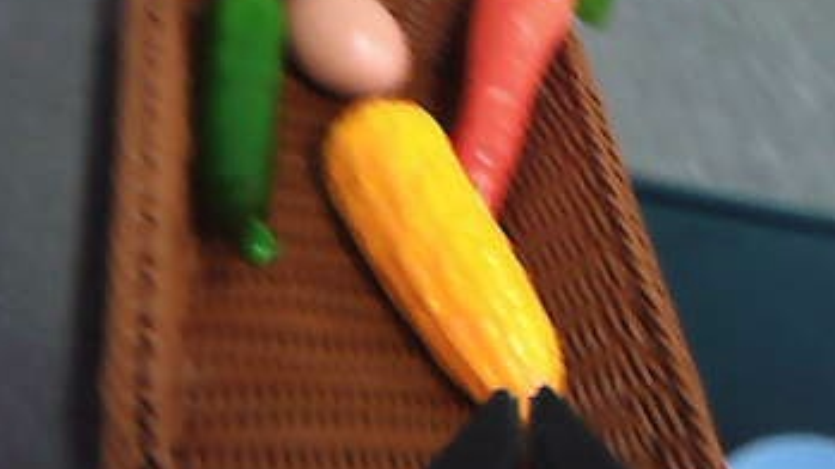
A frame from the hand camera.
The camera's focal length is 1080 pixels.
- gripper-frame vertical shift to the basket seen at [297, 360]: Down: 0.124 meters.
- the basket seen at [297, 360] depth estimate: 0.371 meters.
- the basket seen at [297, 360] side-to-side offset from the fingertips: Left: 0.079 meters.
